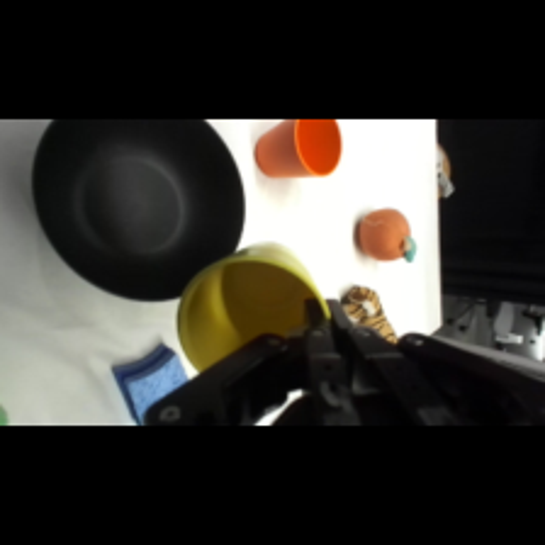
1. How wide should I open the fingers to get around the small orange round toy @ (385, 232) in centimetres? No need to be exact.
9
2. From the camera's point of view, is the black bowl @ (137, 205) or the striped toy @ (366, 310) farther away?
striped toy
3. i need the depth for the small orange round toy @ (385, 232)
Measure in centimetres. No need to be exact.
48
